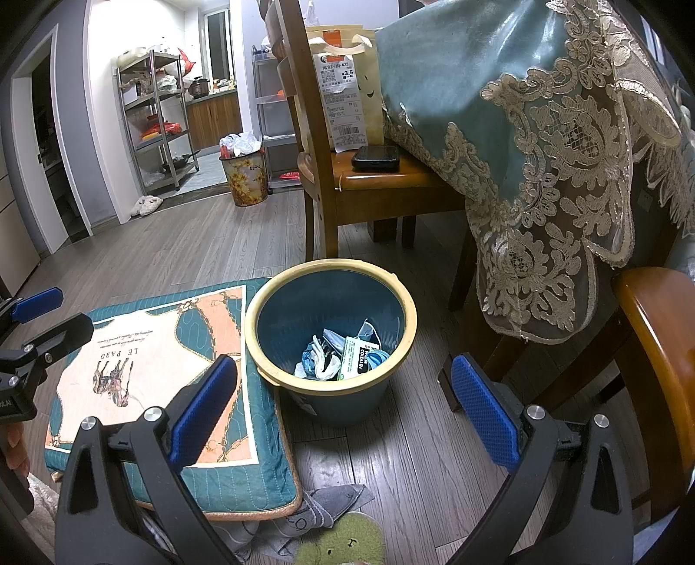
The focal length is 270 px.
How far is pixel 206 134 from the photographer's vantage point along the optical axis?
2.630 meters

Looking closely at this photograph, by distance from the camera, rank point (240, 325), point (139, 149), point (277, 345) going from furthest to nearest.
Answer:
point (139, 149) > point (277, 345) > point (240, 325)

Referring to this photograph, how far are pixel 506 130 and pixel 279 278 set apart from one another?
406 millimetres

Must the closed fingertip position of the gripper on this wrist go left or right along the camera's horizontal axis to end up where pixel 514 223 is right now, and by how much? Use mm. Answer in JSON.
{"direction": "right", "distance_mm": 182}

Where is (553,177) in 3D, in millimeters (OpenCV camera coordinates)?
(190, -97, 172)

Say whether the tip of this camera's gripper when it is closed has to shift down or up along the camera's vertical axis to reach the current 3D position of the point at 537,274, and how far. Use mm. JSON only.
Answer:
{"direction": "up", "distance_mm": 49}

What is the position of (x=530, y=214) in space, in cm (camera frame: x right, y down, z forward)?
(18.5, -7.0, 21.3)

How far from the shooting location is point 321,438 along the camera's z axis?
1.593ft

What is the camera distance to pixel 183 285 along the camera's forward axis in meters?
0.874

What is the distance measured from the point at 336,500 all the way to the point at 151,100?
2.925 metres

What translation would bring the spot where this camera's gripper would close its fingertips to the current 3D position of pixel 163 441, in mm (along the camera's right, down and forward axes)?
(-56, 11, -73)

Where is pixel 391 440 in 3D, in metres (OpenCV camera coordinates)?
(0.095, 0.319, 0.475)

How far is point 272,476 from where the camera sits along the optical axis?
0.823ft

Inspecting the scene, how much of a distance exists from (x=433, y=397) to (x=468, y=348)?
17.7 centimetres

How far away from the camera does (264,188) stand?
1366 millimetres

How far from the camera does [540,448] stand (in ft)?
0.160

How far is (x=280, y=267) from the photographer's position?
921 mm

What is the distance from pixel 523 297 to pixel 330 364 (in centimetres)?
36.1

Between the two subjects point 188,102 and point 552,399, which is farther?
point 188,102

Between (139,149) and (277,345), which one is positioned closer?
(277,345)

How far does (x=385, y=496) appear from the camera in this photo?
0.383m

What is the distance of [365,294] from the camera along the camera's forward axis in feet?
1.637

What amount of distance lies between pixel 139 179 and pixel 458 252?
2.370 meters

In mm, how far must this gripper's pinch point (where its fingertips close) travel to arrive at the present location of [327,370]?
385

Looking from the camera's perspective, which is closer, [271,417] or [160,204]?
[271,417]

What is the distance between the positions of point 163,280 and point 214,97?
279.3cm

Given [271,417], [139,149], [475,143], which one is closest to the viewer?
[475,143]
